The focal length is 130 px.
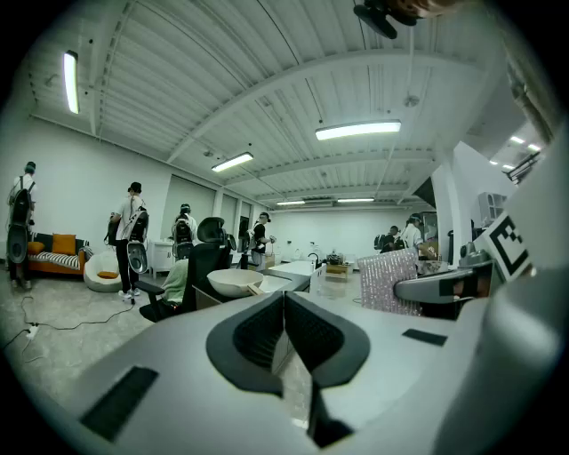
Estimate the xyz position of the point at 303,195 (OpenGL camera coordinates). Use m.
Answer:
(0.708, 1.093, -4.615)

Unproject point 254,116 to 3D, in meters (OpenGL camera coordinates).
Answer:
(-0.445, 1.699, -1.720)

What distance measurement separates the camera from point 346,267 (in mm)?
3774

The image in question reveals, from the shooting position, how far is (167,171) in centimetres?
267.5

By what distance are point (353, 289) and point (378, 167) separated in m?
3.055

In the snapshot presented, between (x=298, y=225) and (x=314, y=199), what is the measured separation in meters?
1.279

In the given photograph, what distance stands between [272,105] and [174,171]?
3.051 metres

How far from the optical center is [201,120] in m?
1.684

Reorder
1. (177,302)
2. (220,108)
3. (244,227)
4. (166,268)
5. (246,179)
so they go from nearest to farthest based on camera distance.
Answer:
(177,302), (220,108), (166,268), (246,179), (244,227)

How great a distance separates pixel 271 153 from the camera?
269.1 centimetres

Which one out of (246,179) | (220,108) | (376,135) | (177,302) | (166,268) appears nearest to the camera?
(177,302)

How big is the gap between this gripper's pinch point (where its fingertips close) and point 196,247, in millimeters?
776

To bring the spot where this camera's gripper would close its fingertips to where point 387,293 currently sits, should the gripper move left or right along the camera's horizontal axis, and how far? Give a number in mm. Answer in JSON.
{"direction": "right", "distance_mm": 138}

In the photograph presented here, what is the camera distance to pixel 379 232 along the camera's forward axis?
4272 millimetres

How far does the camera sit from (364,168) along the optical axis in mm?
2824

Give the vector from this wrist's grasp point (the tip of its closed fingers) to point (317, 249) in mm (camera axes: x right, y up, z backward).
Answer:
(1329, -853, -4976)

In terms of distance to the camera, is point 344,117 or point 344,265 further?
point 344,265

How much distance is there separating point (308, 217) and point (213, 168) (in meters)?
3.904

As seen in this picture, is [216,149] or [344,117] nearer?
[344,117]

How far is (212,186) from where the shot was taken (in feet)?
12.851

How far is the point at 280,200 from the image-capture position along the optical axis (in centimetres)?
516.8

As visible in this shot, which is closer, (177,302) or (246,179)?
(177,302)

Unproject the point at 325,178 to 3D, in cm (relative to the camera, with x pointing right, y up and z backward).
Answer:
(119.6, 135.6, -357.6)

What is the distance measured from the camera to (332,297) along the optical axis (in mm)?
2590

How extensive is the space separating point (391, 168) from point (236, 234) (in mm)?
5166

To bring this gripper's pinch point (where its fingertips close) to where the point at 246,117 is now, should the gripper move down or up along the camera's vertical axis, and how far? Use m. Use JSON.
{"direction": "up", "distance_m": 1.763}

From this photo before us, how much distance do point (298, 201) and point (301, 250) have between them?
196.5cm
